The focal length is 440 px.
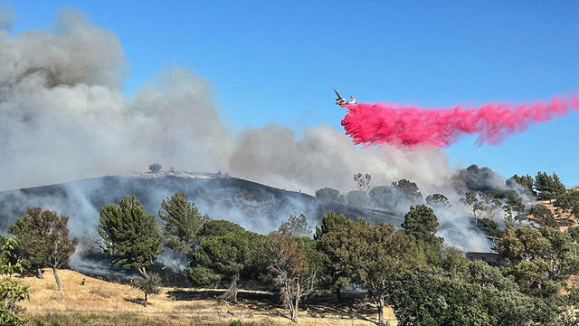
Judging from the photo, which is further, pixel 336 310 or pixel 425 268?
pixel 336 310

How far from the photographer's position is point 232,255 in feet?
238

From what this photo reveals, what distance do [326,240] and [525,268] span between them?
30.8 metres

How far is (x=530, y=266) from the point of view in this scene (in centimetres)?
6838

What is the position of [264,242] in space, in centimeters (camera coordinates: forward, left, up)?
(6544, 369, -1174)

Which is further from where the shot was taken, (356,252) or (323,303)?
(323,303)

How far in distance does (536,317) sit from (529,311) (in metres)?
0.83

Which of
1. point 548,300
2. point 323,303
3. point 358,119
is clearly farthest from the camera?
point 323,303

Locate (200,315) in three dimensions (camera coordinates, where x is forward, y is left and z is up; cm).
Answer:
(5566, 1124, -1924)

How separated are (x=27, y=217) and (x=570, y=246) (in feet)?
312

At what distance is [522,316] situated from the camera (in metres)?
43.5

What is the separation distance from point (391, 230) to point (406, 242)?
2910 millimetres

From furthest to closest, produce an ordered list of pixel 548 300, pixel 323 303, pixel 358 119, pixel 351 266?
pixel 323 303 → pixel 351 266 → pixel 548 300 → pixel 358 119

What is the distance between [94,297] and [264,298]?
27427 mm

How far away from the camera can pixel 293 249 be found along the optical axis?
6097 centimetres

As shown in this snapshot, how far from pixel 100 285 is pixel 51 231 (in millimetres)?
12981

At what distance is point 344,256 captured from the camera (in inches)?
2474

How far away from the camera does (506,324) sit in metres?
44.0

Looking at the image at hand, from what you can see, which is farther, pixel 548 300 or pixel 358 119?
pixel 548 300

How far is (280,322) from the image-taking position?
181 ft

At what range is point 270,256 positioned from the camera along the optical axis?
63.9 metres

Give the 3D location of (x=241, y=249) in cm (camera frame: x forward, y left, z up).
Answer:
(7338, 805, -1437)

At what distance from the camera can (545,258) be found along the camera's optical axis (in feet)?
260
